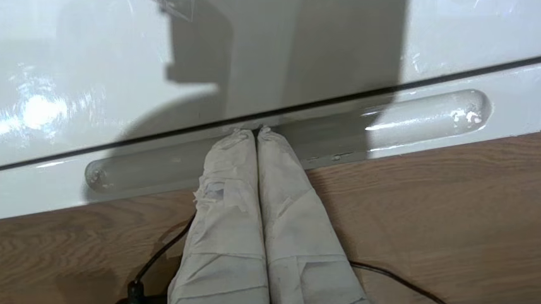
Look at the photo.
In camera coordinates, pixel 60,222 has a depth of 85 centimeters.
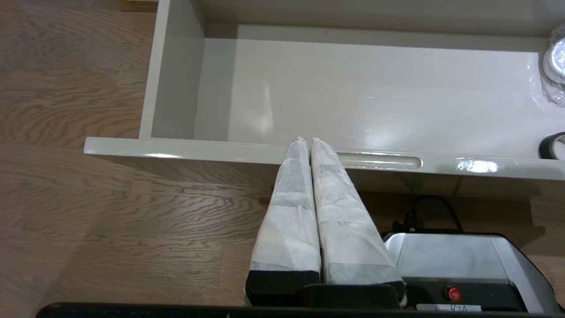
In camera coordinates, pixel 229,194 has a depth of 89 centimeters.
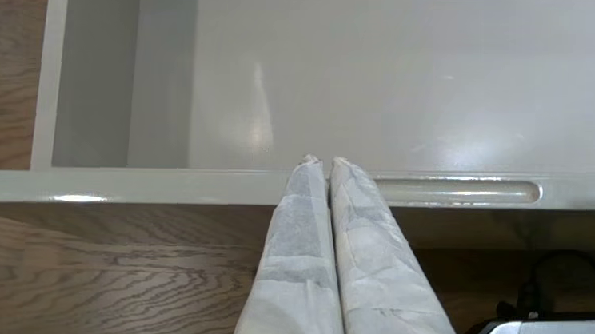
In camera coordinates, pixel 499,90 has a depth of 53 centimeters.
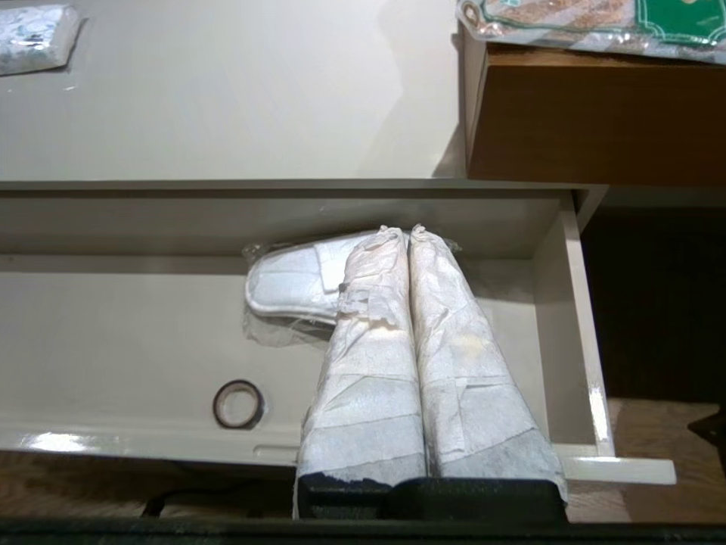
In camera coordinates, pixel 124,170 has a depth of 54 centimeters.
